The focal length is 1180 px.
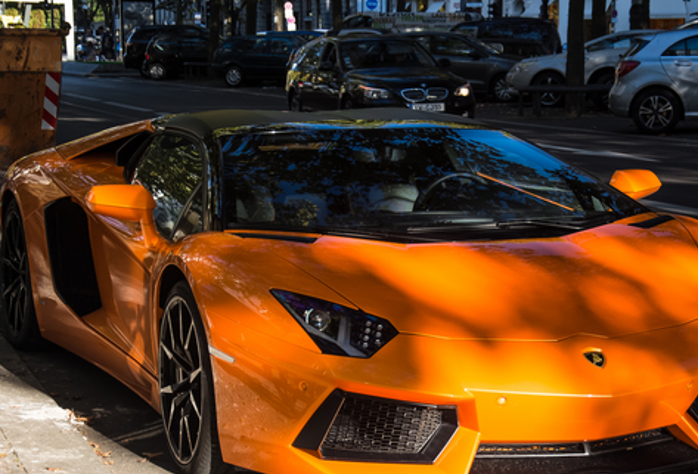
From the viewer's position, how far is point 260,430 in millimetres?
3470

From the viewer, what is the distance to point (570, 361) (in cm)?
333

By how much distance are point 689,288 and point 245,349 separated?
143 cm

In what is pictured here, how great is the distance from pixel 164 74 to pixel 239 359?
3937 centimetres

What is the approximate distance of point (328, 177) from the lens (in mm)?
4305

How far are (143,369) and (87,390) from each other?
77 centimetres

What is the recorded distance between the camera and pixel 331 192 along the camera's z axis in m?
4.23

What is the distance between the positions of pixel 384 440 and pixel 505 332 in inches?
18.4

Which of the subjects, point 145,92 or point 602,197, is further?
point 145,92

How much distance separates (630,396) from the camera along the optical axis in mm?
3301

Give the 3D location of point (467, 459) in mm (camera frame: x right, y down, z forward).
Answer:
(330, 623, 3277)

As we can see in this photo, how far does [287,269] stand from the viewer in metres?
3.62

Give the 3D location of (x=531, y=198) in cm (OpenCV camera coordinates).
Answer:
(70, -15, 449)

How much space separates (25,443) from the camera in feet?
13.4

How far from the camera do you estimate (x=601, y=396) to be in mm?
3265

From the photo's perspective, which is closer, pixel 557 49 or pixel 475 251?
pixel 475 251

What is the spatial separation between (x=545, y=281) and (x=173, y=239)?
1399mm

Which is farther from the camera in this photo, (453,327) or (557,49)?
(557,49)

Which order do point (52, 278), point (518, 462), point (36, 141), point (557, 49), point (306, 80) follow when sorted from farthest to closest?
1. point (557, 49)
2. point (306, 80)
3. point (36, 141)
4. point (52, 278)
5. point (518, 462)

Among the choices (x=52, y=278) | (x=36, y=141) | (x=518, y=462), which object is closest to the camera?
(x=518, y=462)

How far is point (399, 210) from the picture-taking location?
4269mm

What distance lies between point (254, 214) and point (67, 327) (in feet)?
4.53

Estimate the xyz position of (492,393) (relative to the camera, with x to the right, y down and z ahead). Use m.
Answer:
(0.40, 0.43, 3.24)
